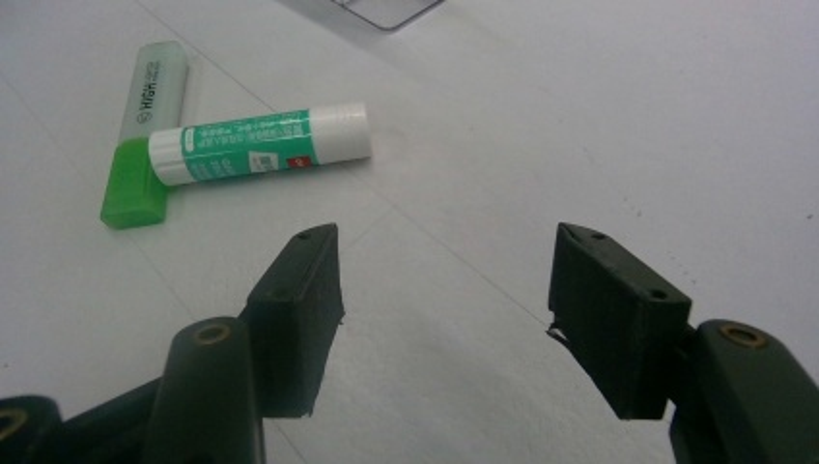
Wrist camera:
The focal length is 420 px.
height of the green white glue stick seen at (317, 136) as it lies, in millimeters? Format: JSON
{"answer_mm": 26}
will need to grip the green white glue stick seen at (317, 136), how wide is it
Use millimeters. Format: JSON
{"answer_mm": 24}
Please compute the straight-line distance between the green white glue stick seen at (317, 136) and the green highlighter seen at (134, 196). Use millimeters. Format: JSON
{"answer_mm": 83}
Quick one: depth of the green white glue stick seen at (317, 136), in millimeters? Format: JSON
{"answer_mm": 184}
